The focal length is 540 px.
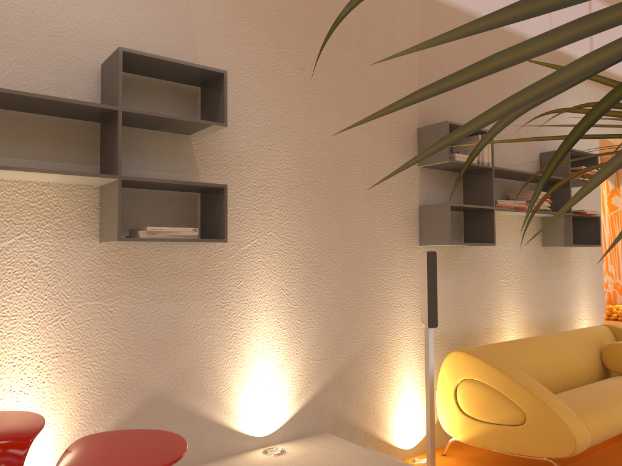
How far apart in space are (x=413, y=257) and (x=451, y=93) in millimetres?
1241

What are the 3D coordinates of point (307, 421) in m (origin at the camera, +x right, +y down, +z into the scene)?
(-0.02, 1.04, 2.97)

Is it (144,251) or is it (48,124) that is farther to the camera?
(144,251)

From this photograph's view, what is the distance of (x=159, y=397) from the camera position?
2479mm

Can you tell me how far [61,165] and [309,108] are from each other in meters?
1.38

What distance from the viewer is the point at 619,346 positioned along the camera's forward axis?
4.05 meters

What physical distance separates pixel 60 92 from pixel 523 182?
3479 millimetres

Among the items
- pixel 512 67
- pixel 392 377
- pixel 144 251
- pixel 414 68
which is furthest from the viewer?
pixel 512 67

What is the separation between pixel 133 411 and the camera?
7.89ft

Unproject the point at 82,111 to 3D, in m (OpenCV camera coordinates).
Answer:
(-0.93, -0.49, 2.19)

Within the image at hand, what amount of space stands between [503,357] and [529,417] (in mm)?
588

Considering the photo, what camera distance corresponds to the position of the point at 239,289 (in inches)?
108

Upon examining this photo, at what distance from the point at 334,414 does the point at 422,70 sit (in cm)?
231

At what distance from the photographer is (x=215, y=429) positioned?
8.66ft

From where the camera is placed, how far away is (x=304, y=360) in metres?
2.98

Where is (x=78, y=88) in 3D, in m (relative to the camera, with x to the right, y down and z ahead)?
(-1.00, -0.62, 2.32)

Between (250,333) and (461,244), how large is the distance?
151cm

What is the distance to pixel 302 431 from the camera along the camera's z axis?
116 inches

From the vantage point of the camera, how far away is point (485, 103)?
4083 mm

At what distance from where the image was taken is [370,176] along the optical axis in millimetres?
3336

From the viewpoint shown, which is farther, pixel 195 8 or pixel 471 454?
pixel 471 454

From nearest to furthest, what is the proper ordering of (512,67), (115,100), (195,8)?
(115,100)
(195,8)
(512,67)

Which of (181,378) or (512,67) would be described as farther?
(512,67)
